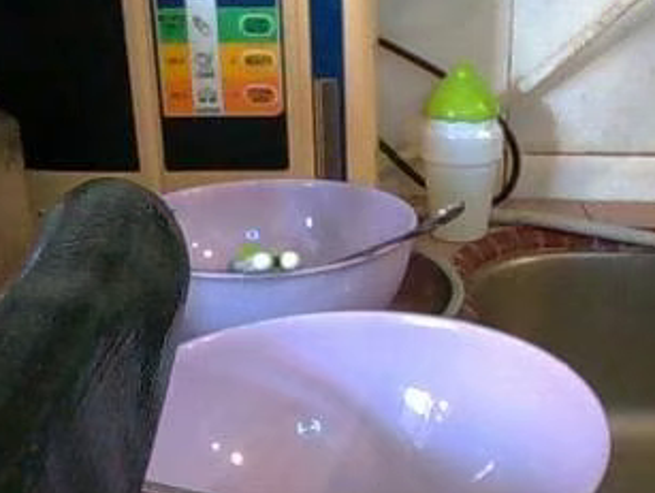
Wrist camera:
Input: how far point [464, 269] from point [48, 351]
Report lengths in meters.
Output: 0.463
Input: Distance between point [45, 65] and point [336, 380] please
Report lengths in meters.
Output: 0.278
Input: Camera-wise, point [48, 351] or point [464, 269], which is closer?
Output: point [48, 351]
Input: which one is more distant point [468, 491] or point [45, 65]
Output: point [45, 65]
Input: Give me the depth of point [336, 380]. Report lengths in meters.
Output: 0.299
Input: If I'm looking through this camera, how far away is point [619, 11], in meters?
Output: 0.578
